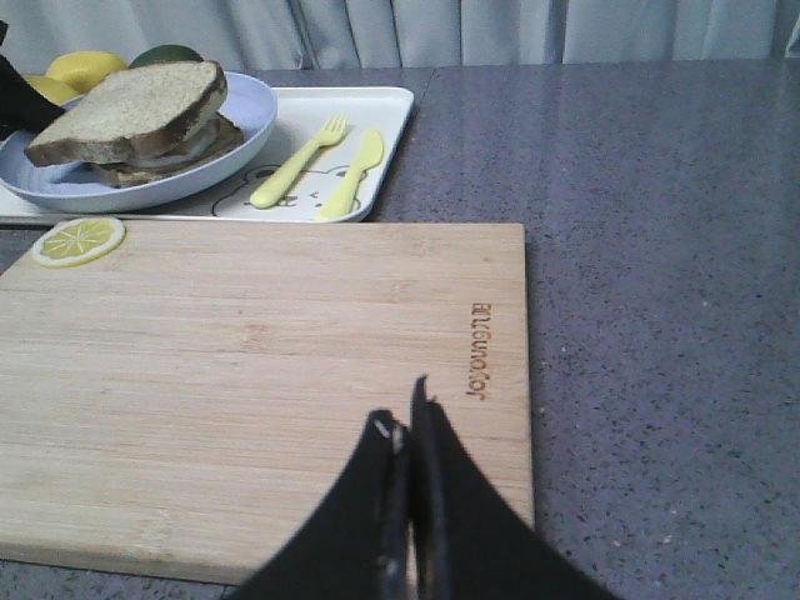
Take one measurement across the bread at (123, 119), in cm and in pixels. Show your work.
Physical size ≈ 14.2 cm
Edges: (45, 129), (220, 107)
Apparent size = √((220 - 45)² + (129 - 107)²) = 176 px
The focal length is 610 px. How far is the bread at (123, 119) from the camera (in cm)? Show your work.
Depth = focal length · physical size / apparent size = 610 · 14.2 / 176 = 49.2 cm
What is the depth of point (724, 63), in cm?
65.0
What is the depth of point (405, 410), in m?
0.28
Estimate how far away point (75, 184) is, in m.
0.51
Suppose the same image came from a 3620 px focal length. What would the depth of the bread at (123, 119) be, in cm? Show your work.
Depth = focal length · physical size / apparent size = 3620 · 14.2 / 176 = 292.1 cm
